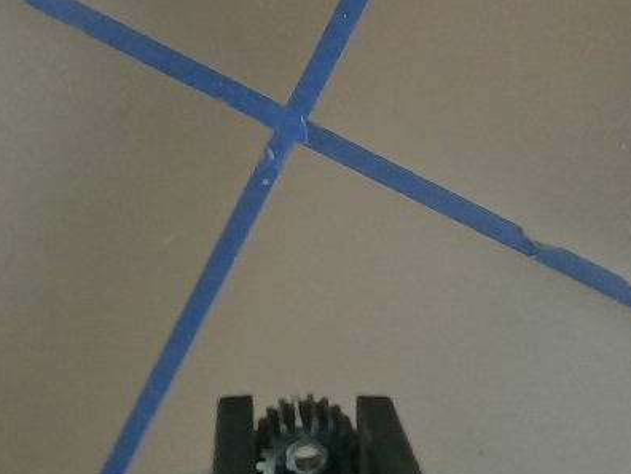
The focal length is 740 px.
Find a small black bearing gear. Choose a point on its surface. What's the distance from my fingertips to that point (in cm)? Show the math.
Where the fingertips would meet: pixel (304, 444), depth ≈ 16.0 cm
Small black bearing gear: pixel (305, 436), depth ≈ 14.3 cm
Ahead = object depth - fingertip depth = 14.3 - 16.0 = -1.7 cm
Right of the fingertips ≈ -0.1 cm
Down from the fingertips ≈ -0.8 cm
Distance = √(ahead² + right² + down²) = √((-1.7)² + (-0.1)² + (-0.8)²) = 1.9 cm
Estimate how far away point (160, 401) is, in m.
0.32
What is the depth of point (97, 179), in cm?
30.2
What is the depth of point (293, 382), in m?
0.32
